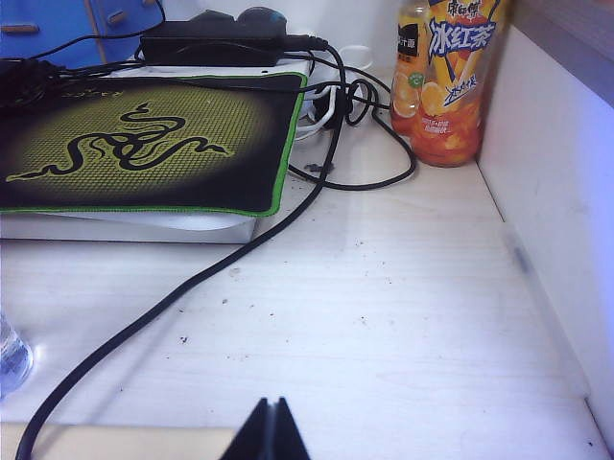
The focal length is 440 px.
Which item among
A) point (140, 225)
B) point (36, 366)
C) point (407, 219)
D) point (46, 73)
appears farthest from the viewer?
point (46, 73)

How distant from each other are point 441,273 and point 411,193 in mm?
106

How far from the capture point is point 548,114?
0.29 metres

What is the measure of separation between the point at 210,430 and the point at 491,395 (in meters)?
0.15

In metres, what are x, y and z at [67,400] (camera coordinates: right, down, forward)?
(-0.133, 0.093, 0.237)

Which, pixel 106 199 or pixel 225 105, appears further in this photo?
pixel 225 105

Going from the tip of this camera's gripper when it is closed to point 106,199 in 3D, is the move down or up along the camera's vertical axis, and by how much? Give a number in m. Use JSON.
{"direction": "up", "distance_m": 0.056}

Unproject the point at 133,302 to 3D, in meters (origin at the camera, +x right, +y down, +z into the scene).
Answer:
(-0.120, 0.049, 0.293)

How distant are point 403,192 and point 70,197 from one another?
0.26 meters

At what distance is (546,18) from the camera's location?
292 millimetres

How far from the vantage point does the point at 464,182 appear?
0.40m

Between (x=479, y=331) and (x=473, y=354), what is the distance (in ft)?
0.06

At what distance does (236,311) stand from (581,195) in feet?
0.71

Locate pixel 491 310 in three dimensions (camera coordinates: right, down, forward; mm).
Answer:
(115, 52, 280)

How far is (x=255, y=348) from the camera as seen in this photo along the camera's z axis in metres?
0.26

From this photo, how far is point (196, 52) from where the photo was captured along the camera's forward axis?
0.49 metres

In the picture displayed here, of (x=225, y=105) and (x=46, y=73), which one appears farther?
(x=46, y=73)

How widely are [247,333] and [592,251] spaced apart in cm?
20.0

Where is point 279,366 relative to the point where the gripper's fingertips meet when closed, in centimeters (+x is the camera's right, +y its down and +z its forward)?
(-1.0, 4.2, 15.5)

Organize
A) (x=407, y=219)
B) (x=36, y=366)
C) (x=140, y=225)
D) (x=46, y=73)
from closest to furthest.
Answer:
1. (x=36, y=366)
2. (x=140, y=225)
3. (x=407, y=219)
4. (x=46, y=73)

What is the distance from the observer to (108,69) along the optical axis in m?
0.48

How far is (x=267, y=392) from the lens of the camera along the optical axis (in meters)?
0.24

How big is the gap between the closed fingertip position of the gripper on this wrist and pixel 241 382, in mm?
158

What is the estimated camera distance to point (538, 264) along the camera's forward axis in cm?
29.5

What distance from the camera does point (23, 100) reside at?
1.372ft

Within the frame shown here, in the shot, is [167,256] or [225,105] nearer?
[167,256]

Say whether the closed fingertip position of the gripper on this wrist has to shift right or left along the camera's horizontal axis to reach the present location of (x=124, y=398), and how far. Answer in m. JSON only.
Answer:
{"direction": "left", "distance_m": 0.093}
